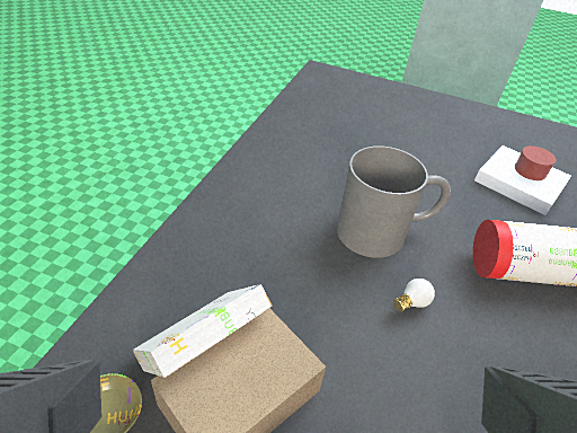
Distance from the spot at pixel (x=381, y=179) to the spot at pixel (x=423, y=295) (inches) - 6.1 in
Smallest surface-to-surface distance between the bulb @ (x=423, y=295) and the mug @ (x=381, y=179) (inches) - 2.0 in
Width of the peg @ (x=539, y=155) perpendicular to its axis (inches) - 1.7 in
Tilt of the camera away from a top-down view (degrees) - 47 degrees
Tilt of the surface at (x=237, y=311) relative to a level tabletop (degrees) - 38 degrees
